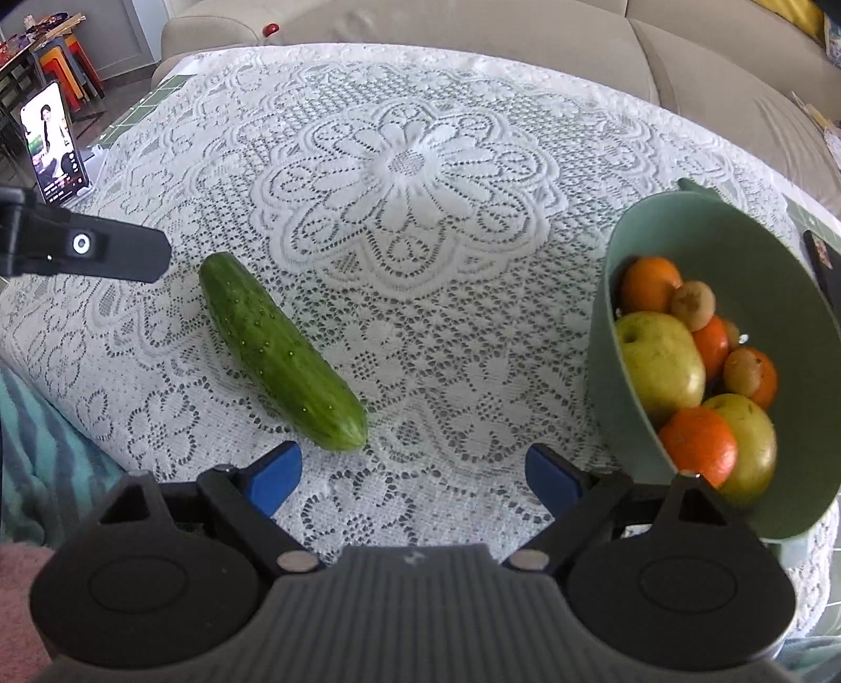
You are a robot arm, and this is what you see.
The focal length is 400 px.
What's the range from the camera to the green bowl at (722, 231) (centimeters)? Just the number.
18.6

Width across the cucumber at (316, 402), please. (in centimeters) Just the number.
3.5

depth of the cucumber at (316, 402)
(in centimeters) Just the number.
18.2

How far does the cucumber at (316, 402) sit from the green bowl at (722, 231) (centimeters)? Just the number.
26.5

